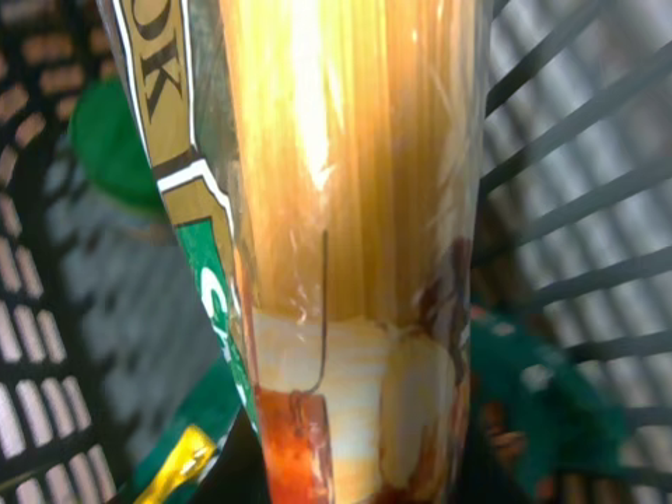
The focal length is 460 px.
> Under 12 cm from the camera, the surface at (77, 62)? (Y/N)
N
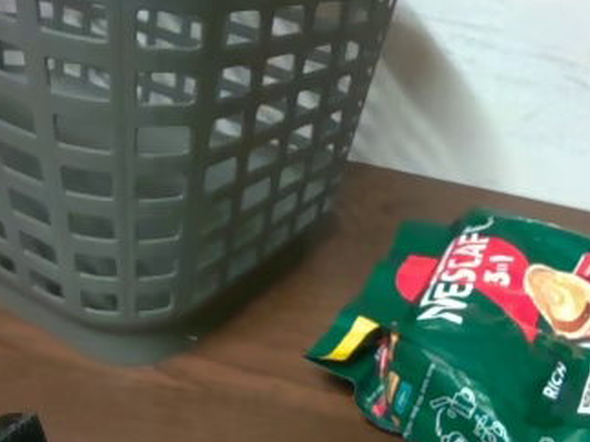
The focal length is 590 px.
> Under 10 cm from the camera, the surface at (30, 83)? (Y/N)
N
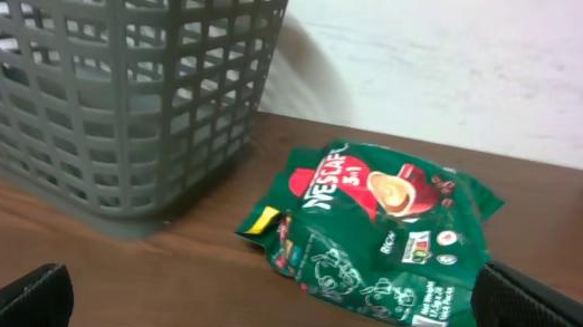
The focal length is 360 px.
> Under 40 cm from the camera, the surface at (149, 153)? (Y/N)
Y
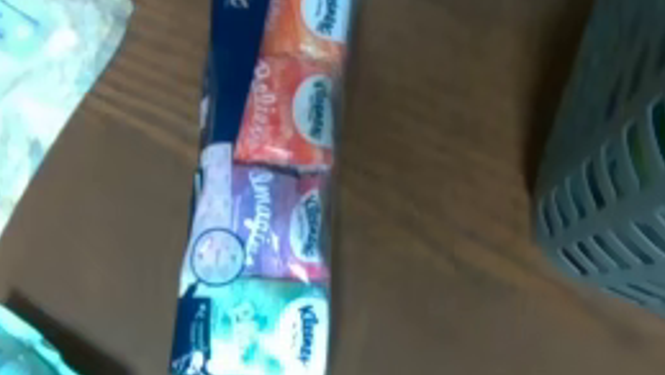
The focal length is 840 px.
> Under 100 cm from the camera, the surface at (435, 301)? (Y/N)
Y
